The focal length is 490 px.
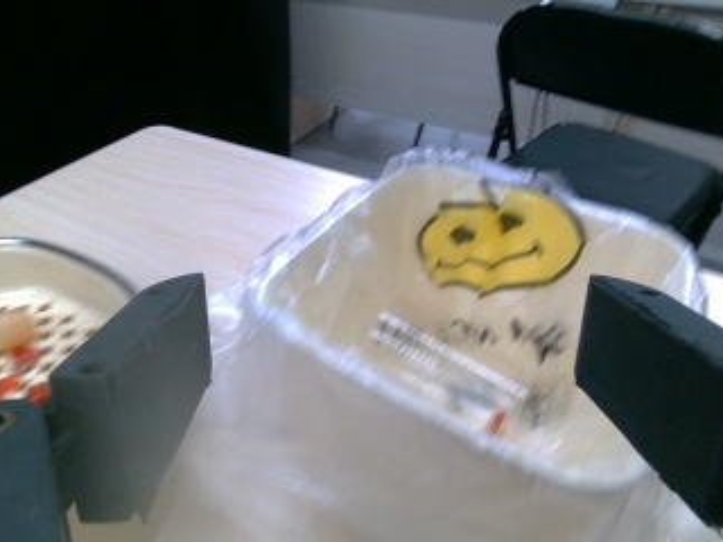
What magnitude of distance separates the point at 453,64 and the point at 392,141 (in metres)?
0.576

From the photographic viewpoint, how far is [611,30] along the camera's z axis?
0.792m

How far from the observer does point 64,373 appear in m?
0.062

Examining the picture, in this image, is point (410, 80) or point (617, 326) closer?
point (617, 326)

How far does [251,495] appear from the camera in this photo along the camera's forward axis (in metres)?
0.286

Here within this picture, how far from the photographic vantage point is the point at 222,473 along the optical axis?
292mm

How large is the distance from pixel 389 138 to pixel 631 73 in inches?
54.59

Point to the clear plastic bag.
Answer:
(324, 373)

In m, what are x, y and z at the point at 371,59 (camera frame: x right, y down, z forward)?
(0.035, -0.735, 1.706)

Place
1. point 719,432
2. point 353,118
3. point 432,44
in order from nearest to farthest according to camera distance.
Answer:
point 719,432 → point 432,44 → point 353,118

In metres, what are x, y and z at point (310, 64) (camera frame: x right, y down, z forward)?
(-0.190, -0.771, 1.822)

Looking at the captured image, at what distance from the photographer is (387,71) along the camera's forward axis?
1703 millimetres

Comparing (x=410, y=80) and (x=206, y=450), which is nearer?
(x=206, y=450)

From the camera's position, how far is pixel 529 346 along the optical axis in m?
0.318

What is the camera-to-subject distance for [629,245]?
25.1 cm

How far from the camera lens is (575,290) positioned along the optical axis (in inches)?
10.81

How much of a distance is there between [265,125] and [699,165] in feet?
3.917

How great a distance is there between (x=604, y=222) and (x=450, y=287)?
10.5 cm
